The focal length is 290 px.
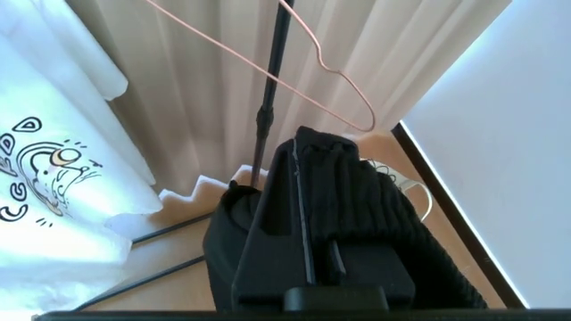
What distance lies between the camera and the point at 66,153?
547 millimetres

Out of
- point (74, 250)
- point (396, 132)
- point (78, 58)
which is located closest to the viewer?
point (78, 58)

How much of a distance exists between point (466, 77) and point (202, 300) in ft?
4.599

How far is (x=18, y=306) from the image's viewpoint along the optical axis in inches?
16.68

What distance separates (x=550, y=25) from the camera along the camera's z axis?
912 mm

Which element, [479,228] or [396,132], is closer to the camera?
[479,228]

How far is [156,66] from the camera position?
2.077 ft

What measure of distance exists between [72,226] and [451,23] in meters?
1.237

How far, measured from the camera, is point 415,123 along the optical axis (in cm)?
152.2

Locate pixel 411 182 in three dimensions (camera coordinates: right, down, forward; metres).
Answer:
(0.500, 0.082, 1.127)

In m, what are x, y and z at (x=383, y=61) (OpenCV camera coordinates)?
(0.349, -0.346, 1.009)

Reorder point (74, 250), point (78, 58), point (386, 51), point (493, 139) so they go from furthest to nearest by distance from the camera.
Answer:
point (493, 139), point (386, 51), point (74, 250), point (78, 58)

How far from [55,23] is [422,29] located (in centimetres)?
97.5

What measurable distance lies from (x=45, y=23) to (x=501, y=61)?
1.324 m

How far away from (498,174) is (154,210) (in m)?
1.322

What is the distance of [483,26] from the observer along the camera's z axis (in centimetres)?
104.8

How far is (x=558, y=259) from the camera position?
42.69 inches

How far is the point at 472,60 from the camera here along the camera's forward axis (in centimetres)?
115.8

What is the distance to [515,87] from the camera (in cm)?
104.7

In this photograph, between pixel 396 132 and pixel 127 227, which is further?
pixel 396 132

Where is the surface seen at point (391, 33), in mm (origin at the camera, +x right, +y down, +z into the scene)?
(332, -389, 887)

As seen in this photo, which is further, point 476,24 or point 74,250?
point 476,24

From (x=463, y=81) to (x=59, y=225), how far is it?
56.02 inches
